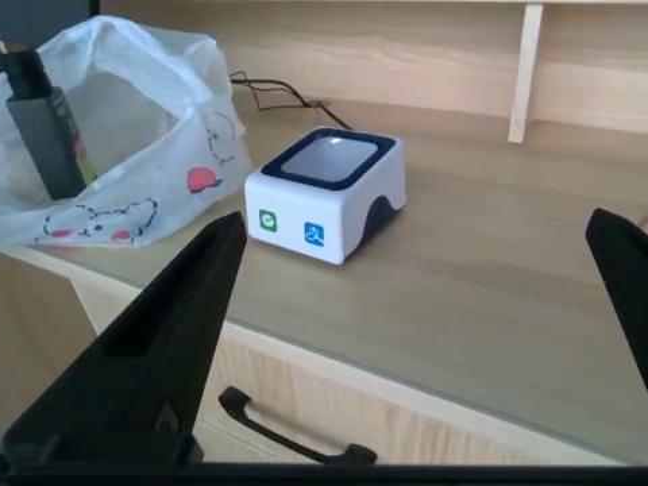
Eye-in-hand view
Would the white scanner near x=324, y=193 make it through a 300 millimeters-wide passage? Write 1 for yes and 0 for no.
1
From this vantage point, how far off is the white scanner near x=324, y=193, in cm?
32.3
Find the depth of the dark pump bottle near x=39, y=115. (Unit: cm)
41.2
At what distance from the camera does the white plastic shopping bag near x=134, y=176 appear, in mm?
389
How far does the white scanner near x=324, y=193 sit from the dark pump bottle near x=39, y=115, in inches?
12.1
